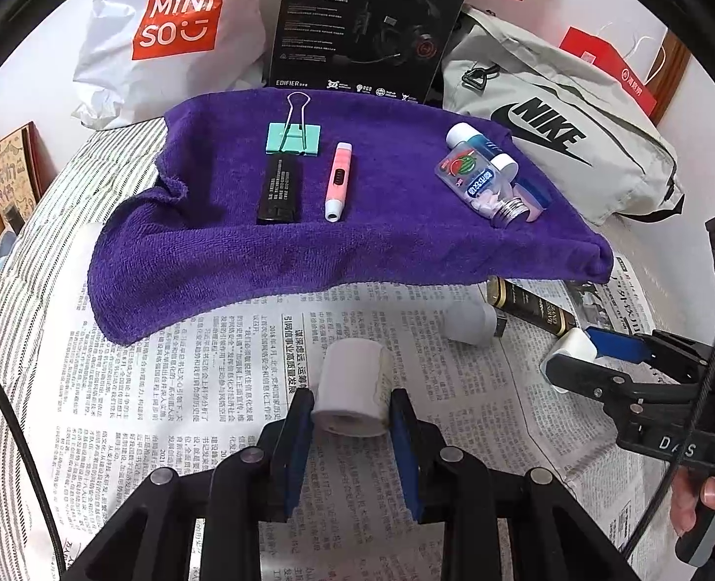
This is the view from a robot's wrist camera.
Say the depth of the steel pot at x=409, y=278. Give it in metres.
I can't see the steel pot here.
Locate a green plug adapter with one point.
I can't find the green plug adapter in this picture.
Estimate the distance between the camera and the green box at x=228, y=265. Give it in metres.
I can't spot any green box.
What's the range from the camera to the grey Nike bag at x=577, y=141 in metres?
Approx. 0.271 meters
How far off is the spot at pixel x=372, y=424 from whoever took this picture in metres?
Approx. 0.101 meters
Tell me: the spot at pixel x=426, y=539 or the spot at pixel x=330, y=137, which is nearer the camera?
The spot at pixel x=426, y=539
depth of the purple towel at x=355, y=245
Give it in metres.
Approx. 0.138 meters
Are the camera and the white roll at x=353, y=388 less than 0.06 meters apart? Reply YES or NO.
NO
